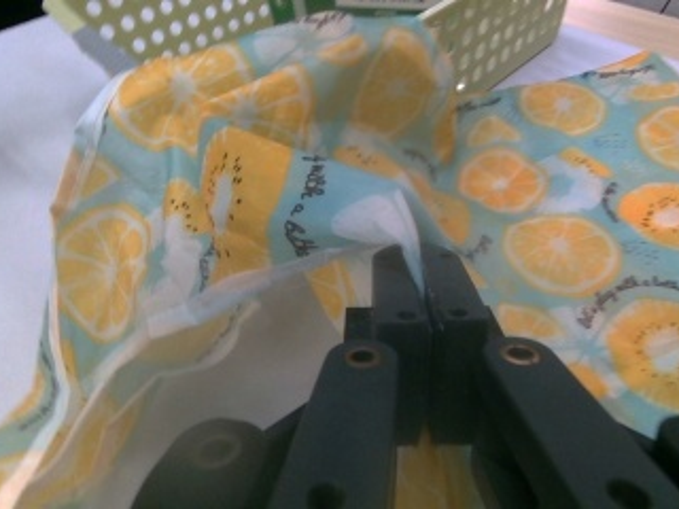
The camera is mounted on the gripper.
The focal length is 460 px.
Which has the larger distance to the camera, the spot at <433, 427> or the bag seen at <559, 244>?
The bag seen at <559, 244> sits farther back.
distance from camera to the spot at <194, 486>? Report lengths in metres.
Close to 0.052 m.
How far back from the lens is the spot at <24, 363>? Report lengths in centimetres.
It's about 22.9 cm away.
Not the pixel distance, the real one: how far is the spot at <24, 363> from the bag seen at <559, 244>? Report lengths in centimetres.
That's roughly 26.6 cm.
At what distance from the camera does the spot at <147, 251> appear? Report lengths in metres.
Depth: 0.155 m.
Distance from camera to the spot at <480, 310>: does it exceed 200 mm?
Nope
